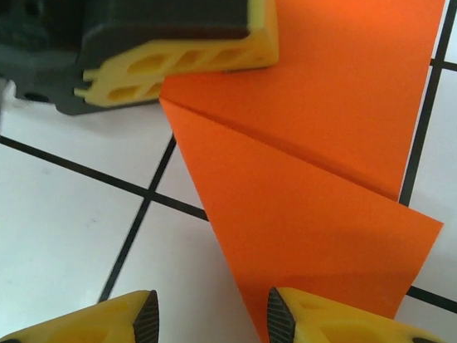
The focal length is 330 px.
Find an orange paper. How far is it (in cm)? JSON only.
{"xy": [294, 225], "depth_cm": 12.3}
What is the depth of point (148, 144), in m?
0.152
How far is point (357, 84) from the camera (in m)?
0.138
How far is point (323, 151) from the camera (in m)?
0.133
